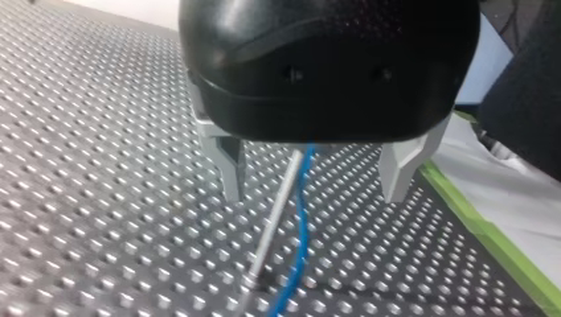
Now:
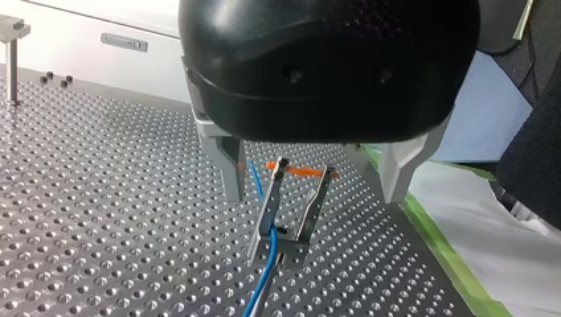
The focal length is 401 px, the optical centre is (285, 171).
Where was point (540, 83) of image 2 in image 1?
[521, 29]
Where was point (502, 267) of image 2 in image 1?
[490, 195]
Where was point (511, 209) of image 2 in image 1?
[491, 148]
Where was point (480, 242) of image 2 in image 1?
[468, 173]
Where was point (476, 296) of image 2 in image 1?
[471, 217]
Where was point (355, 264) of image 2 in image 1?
[355, 186]
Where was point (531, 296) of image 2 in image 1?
[518, 220]
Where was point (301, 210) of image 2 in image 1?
hidden
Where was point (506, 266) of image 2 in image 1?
[493, 194]
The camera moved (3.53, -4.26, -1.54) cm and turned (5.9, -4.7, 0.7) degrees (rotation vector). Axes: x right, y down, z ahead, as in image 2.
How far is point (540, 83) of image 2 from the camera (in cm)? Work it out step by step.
In image 1: (521, 29)
Lens distortion: small
Corrected for the turn = (521, 29) rotated by (-5.9, 4.7, -0.7) degrees = (558, 65)
Shift in x = 558 - 540 = 18 px
Pixels from centre = 558 - 285 = 273 px
Depth = (focal length · move right - pixels from centre · move ahead) / shift = (401 · 3.53 - 273 · (-1.54)) / 18 = (1415.53 - (-420.42)) / 18 = 1835.95 / 18 = 102.0 cm
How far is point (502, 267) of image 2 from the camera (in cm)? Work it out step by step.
In image 1: (490, 195)
Lens distortion: small
Corrected for the turn = (490, 195) rotated by (-5.9, 4.7, -0.7) degrees = (537, 236)
Shift in x = 537 - 502 = 35 px
Pixels from centre = 537 - 285 = 252 px
Depth = (focal length · move right - pixels from centre · move ahead) / shift = (401 · 3.53 - 252 · (-1.54)) / 35 = (1415.53 - (-388.08)) / 35 = 1803.61 / 35 = 51.5 cm
